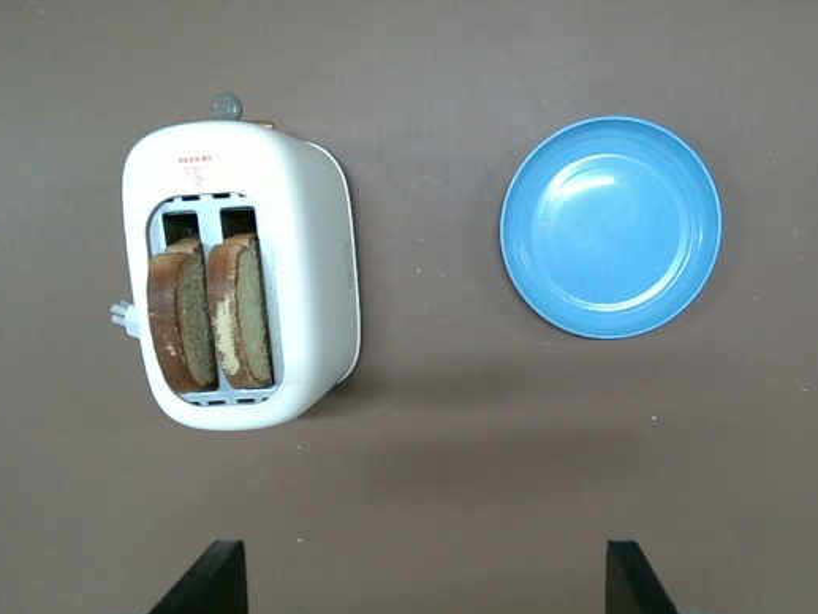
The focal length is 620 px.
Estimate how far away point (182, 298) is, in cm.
39.6
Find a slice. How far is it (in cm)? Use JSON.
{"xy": [238, 315], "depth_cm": 38.8}
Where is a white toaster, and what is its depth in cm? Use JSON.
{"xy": [217, 179], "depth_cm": 41.2}
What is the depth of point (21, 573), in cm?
64.0
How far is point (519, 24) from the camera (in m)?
0.546
